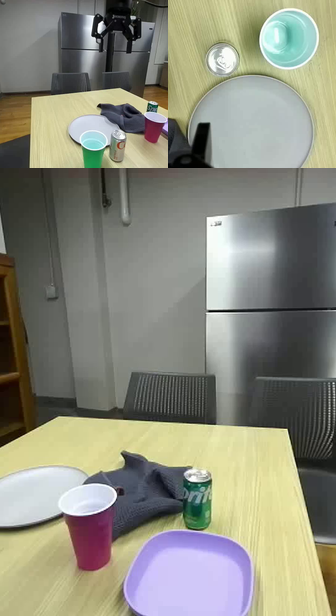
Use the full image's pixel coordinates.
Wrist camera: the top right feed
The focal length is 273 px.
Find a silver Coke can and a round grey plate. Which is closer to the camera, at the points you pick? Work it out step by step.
Silver Coke can: at (222, 60), depth ≈ 44.3 cm
Round grey plate: at (257, 130), depth ≈ 58.5 cm
Compare the depths: 44.3 < 58.5
Answer: silver Coke can
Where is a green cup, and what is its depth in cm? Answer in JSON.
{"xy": [289, 39], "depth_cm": 53.8}
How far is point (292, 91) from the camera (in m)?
0.564
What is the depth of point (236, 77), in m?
0.550
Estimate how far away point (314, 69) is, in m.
0.560
